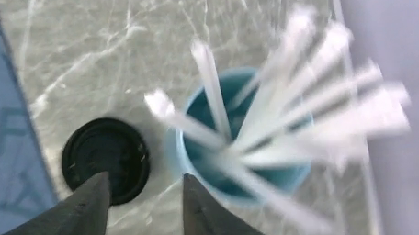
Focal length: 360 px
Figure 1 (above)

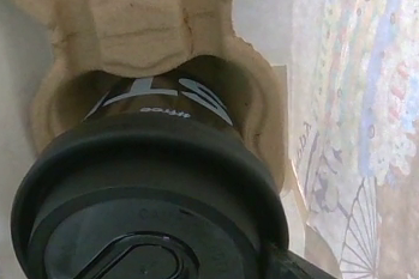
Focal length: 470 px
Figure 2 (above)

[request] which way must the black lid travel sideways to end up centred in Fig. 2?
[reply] right
